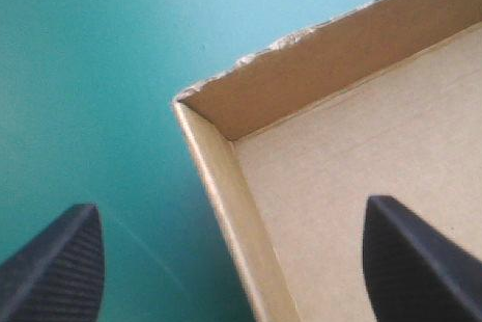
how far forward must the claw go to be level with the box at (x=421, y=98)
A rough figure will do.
Approx. 0.16 metres.

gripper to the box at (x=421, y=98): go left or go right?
Right.

